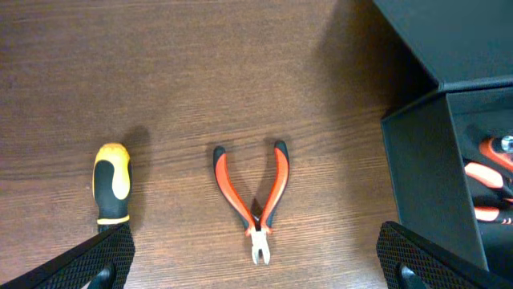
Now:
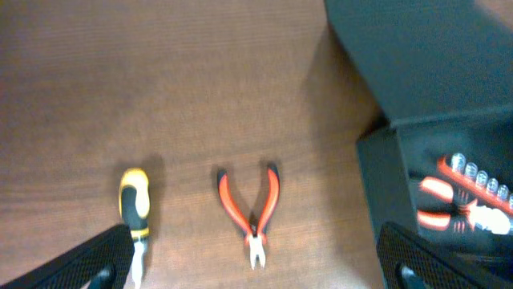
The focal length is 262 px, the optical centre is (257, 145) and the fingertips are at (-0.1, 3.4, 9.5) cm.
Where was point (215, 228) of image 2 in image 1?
[210, 217]
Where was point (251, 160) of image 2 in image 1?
[255, 136]
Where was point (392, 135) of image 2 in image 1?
[440, 100]
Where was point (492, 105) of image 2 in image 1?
out of view
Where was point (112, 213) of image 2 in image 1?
[86, 196]
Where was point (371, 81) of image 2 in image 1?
[409, 36]
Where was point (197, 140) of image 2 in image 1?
[190, 110]
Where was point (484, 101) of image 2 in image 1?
out of view
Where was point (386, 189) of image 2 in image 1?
[422, 173]
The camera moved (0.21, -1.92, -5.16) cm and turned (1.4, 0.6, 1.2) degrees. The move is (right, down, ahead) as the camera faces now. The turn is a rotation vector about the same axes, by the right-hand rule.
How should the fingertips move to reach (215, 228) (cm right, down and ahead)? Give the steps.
Same point in image 1: (210, 217)
Lens distortion: small
Corrected for the turn = (210, 217) rotated by (-1.4, -0.6, -1.2) degrees = (208, 225)
Shift in x = 208 - 215 = -7 px, too small to triangulate
Depth ≈ 28.6 cm
Right of the camera = (x - centre x) · depth / focal length = (215 - 257) · 28.6 / 262 = -4.6 cm
Down from the camera = (y - centre y) · depth / focal length = (228 - 145) · 28.6 / 262 = 9.1 cm
From the fingertips = (right, down, depth) - fingertips = (-4.6, 9.1, 28.6) - (-0.1, 3.4, 9.5) = (-4.5, 5.7, 19.1) cm
Is that point where the fingertips would close? no
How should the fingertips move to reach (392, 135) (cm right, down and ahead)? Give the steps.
Same point in image 1: (440, 100)
Lens distortion: small
Corrected for the turn = (440, 100) rotated by (-1.4, -0.6, -1.2) degrees = (434, 103)
Shift in x = 434 - 392 = 42 px
Pixels from centre = 434 - 257 = 177 px
Depth = (focal length · move right - pixels from centre · move ahead) / shift = (262 · 0.21 - 177 · (-5.16)) / 42 = (55.02 - (-913.32)) / 42 = 968.34 / 42 = 23.1 cm
Right of the camera ≈ 12.1 cm
Down from the camera ≈ -0.9 cm
From the fingertips = (right, down, depth) - fingertips = (12.1, -0.9, 23.1) - (-0.1, 3.4, 9.5) = (12.2, -4.3, 13.6) cm
Is that point where the fingertips would close? no
